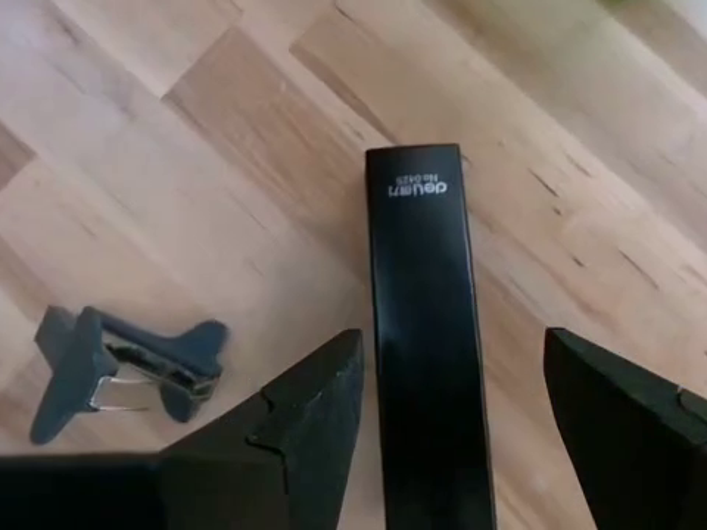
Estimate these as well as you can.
So is the dark staple remover located at (80, 365) left of the fingers, or right of them?
Answer:
Left.
If I'm looking through this camera, how far away is the black stapler located at (421, 295)?
Answer:
5 inches.
Homework: given the wrist camera view, must the robot's hand move up or down to point directly at the dark staple remover located at (80, 365)?
Answer:
Down.
